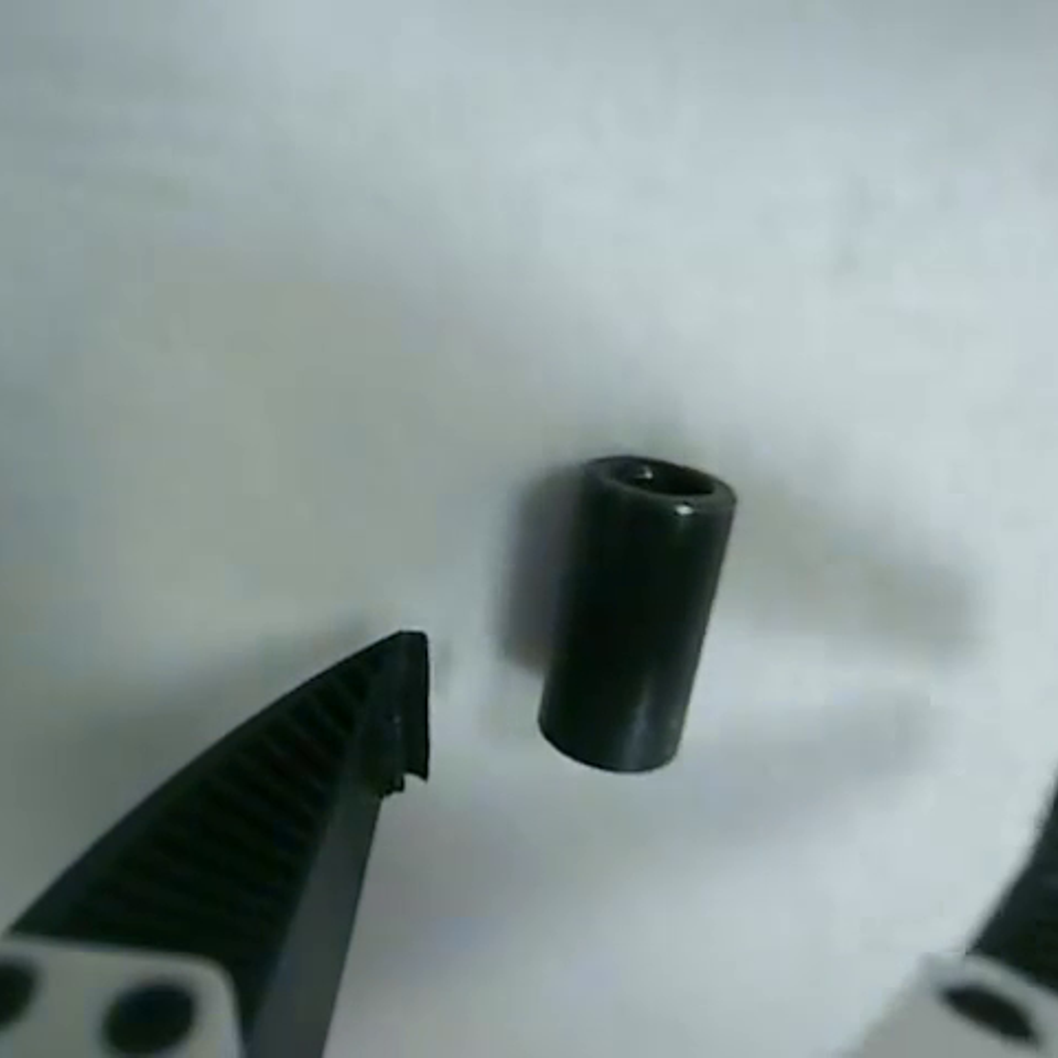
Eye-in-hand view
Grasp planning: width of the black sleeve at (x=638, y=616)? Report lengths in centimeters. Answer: 1.6 centimeters.
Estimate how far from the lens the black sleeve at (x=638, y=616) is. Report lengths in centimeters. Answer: 10.6 centimeters.
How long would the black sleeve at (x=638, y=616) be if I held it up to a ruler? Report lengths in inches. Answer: 1.4 inches.
